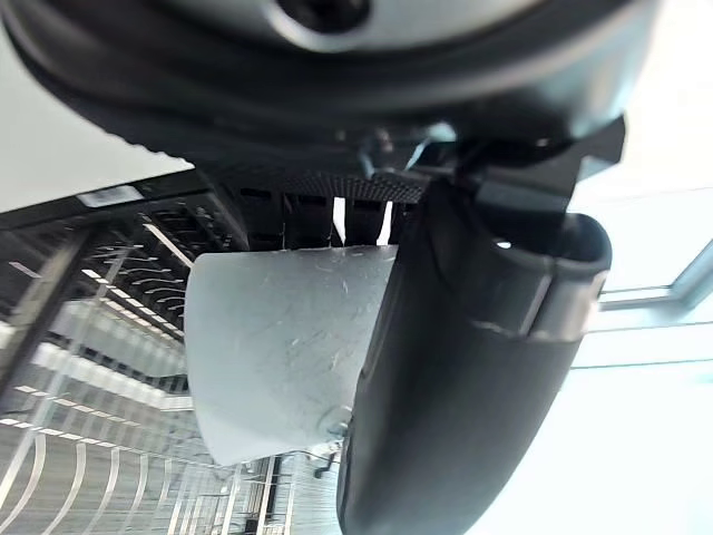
Q1. How far is it from point (449,513) over to point (100,149)? (in mm) Return JSON.
A1. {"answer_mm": 359}

Q2. Please determine whether point (86,215) is closer to the camera than point (257,44). Return JSON.
A2. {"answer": false}

Q3. If I'm looking through this camera, how far away is point (205,288)? (in mm) Return JSON.
A3. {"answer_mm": 116}

Q4. From the camera, how far is point (100,149)? (in mm) Return JSON.
A4. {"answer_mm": 283}

Q5. What distance separates point (449,513) from the camera? (in mm) Return JSON.
A5. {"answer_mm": 72}

Q6. Which is closer to the camera if you compare point (379,382) and point (279,448)? Return JSON.
A6. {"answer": "point (379,382)"}

